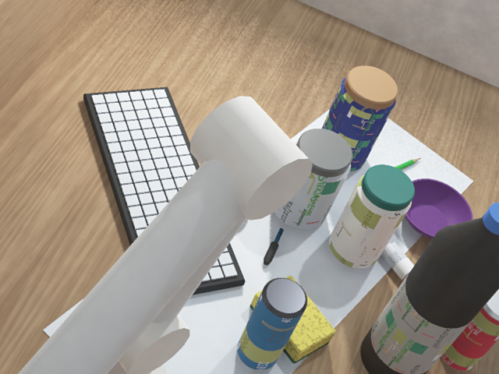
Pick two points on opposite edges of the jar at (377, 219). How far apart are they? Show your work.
Physical span ≈ 7.2 cm
Opposite edges: (347, 203), (396, 229)
Span in pixels = √((396 - 347)² + (229 - 203)²) = 55 px
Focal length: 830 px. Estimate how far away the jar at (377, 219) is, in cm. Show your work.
Depth = focal length · physical span / span in pixels = 830 · 7.2 / 55 = 108.7 cm
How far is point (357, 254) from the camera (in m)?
1.12
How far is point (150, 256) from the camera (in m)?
0.69
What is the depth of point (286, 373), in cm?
102.1
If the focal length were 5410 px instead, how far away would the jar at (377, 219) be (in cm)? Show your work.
Depth = focal length · physical span / span in pixels = 5410 · 7.2 / 55 = 708.2 cm
